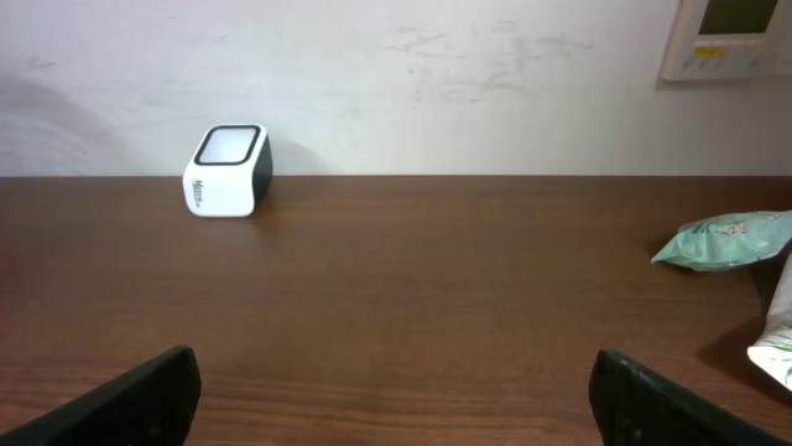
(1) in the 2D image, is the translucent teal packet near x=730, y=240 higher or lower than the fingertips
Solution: higher
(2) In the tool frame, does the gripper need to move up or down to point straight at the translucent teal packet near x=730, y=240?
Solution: down
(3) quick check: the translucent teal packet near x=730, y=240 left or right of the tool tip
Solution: right
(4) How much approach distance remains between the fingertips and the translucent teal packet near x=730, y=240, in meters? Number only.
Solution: 0.268
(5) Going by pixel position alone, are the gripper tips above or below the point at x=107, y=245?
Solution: below
